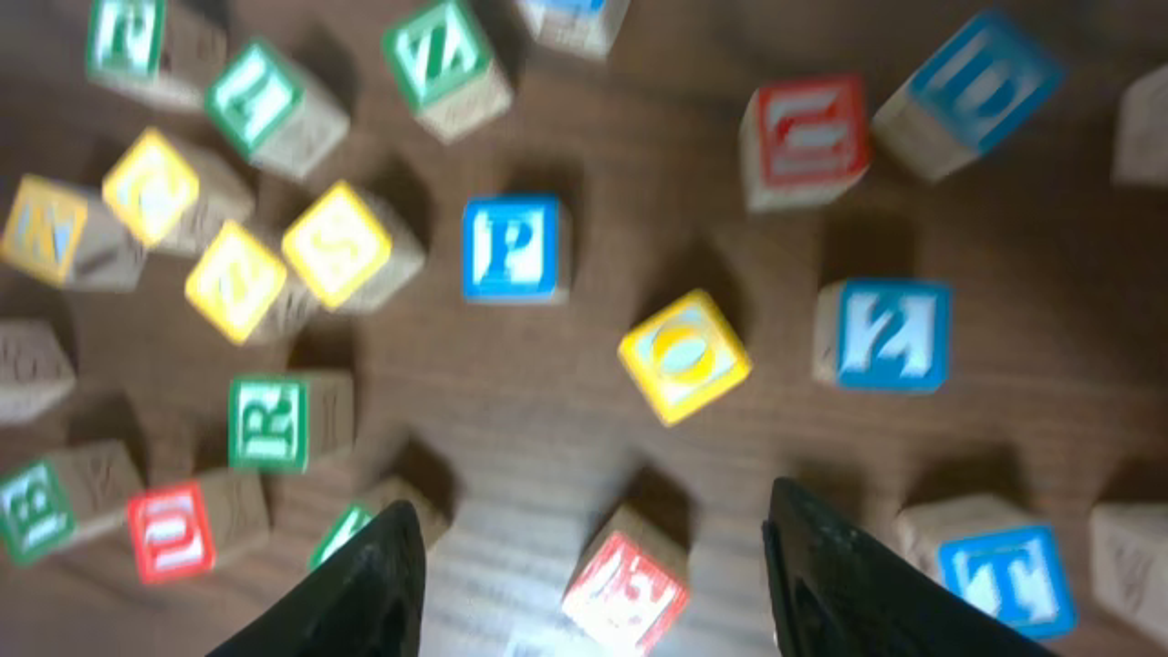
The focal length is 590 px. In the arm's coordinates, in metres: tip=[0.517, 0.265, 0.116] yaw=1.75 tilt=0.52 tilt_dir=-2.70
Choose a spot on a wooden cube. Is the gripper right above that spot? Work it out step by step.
Wooden cube: at (70, 245)
Where the gripper would land: (628, 446)
Error right in the image ≈ -0.198 m
Error up in the image ≈ 0.070 m
Image right, in the arm's axes = (cos(yaw), sin(yaw)) = (cos(1.75), sin(1.75)) = (-0.178, 0.984)
Image up, in the arm's axes = (-sin(yaw), cos(yaw)) = (-0.984, -0.178)
Move = error right · image right + error up · image up = -0.198 · (-0.178, 0.984) + 0.070 · (-0.984, -0.178) = (-0.034, -0.207) m
Goal = tip + move = (0.517, 0.265) + (-0.034, -0.207) = (0.483, 0.058) m
Distance to move = √((-0.034)² + (-0.207)²) = 0.210 m
Lined up (within 0.02 m)? 0.210 ≥ 0.02, so no
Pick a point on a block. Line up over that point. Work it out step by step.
Block: at (982, 83)
Where the gripper would land: (628, 446)
Error right in the image ≈ 0.104 m
Error up in the image ≈ 0.109 m
Image right, in the arm's axes = (cos(yaw), sin(yaw)) = (cos(1.75), sin(1.75)) = (-0.178, 0.984)
Image up, in the arm's axes = (-sin(yaw), cos(yaw)) = (-0.984, -0.178)
Move = error right · image right + error up · image up = 0.104 · (-0.178, 0.984) + 0.109 · (-0.984, -0.178) = (-0.126, 0.083) m
Goal = tip + move = (0.517, 0.265) + (-0.126, 0.083) = (0.391, 0.348) m
Distance to move = √((-0.126)² + 0.083²) = 0.151 m
Already lined up (within 0.02 m)? 0.151 ≥ 0.02, so no
